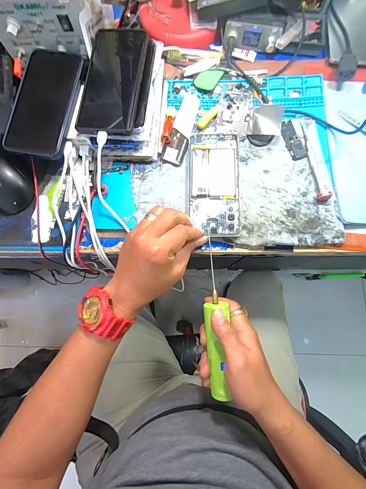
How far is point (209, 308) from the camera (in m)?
0.293
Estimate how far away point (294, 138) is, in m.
0.340
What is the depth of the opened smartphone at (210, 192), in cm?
33.4
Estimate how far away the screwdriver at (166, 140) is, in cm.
34.9
